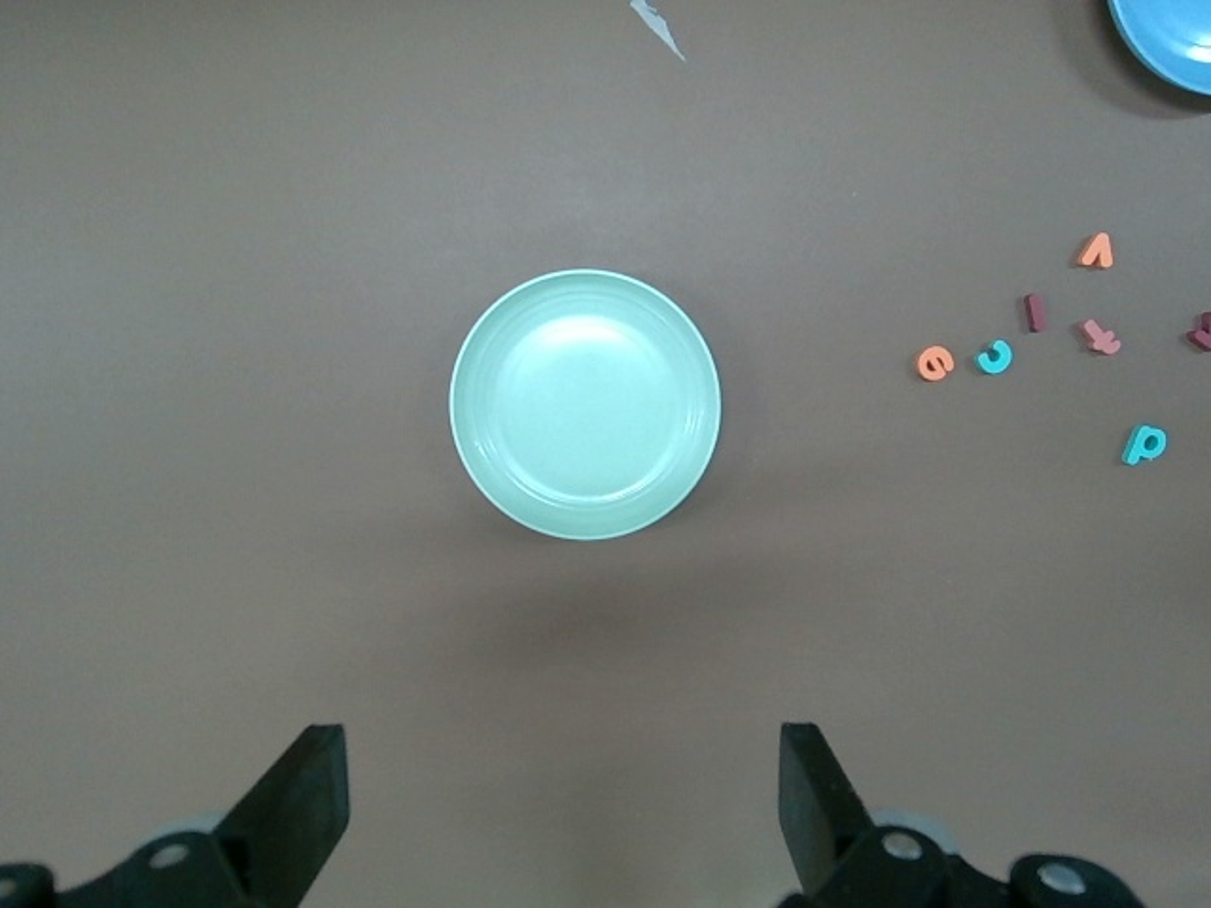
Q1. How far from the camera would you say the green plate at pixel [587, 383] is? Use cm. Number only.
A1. 54.9

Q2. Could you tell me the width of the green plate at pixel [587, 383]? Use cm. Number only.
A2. 19.6

